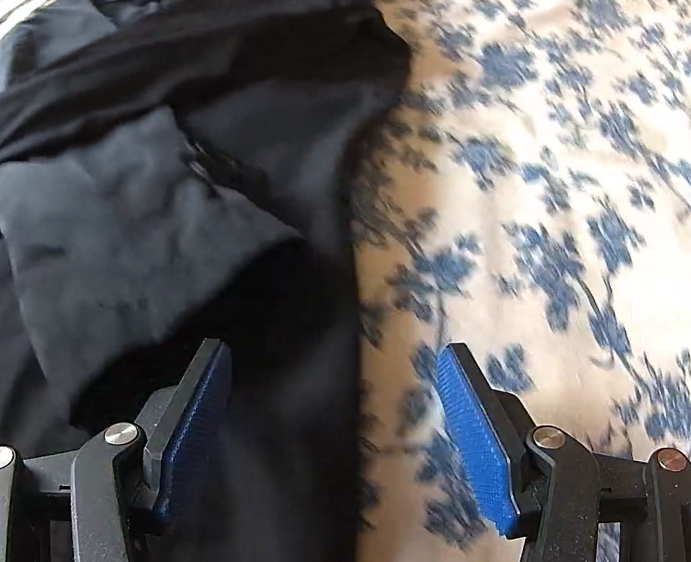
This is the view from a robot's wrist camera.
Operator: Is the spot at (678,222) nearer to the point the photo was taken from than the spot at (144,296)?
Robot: No.
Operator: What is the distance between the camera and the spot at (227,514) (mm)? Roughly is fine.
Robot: 116 mm or so.
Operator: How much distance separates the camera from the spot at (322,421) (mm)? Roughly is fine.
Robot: The spot at (322,421) sits about 132 mm away.
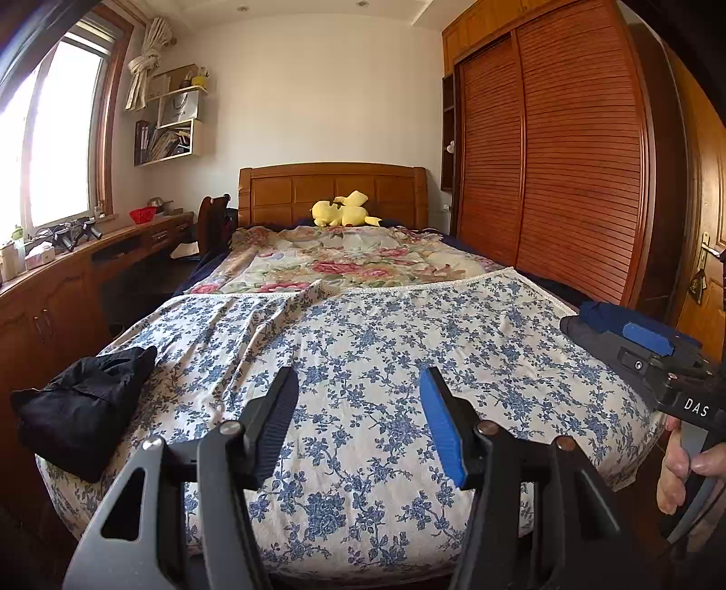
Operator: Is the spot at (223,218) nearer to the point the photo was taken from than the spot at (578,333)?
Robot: No.
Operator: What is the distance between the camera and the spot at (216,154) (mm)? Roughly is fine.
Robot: 1759 mm or so.
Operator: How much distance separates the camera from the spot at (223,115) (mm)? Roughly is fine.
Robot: The spot at (223,115) sits about 1635 mm away.
